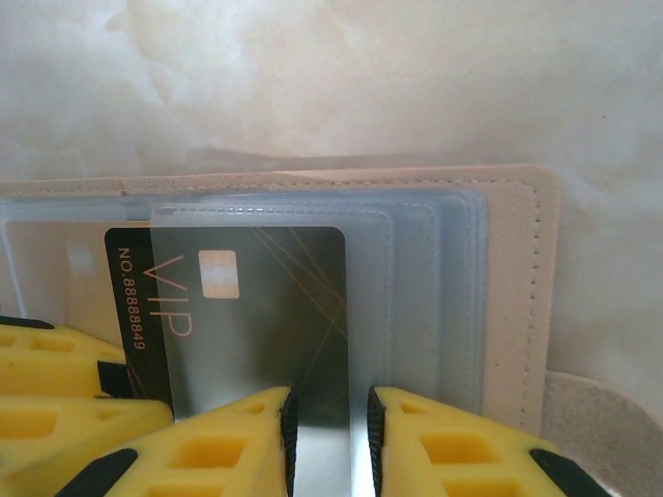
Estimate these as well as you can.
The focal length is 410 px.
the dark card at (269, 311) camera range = 89 mm.
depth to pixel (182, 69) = 96 mm.
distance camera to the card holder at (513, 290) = 82 mm.
